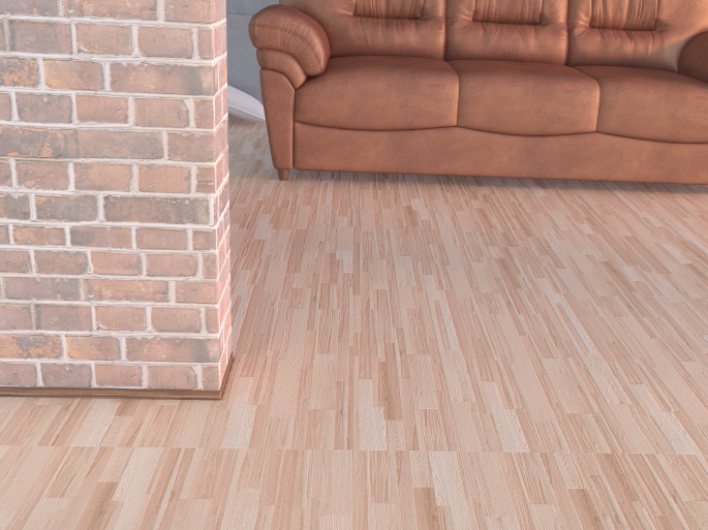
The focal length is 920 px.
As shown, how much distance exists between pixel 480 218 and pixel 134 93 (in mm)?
1795

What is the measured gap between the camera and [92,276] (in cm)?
178

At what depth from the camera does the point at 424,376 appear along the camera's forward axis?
6.51 feet

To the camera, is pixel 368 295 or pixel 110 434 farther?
pixel 368 295

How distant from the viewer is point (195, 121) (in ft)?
5.53

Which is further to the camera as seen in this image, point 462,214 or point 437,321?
point 462,214

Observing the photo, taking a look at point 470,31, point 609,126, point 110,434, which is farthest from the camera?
point 470,31

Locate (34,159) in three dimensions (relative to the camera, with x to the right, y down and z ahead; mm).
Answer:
(-577, -191, 1709)

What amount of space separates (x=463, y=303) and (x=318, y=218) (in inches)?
35.4

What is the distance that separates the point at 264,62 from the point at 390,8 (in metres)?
0.90

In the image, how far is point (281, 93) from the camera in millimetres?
3564

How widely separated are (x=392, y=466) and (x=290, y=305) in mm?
826

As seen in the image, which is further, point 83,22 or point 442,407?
point 442,407

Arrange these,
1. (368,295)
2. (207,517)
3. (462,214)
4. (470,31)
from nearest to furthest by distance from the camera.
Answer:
(207,517) → (368,295) → (462,214) → (470,31)

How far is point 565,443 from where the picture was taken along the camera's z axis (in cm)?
171

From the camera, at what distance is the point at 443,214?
10.8 ft

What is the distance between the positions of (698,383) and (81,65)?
1.42 m

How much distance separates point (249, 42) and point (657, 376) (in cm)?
358

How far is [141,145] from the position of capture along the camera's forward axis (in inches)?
67.0

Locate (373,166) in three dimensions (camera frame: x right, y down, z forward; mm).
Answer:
(80, -390, 3656)

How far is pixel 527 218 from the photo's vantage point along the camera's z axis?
3.27 m

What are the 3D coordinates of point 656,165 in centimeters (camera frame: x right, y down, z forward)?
(123, -40, 365)

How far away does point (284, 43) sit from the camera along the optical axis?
350 centimetres
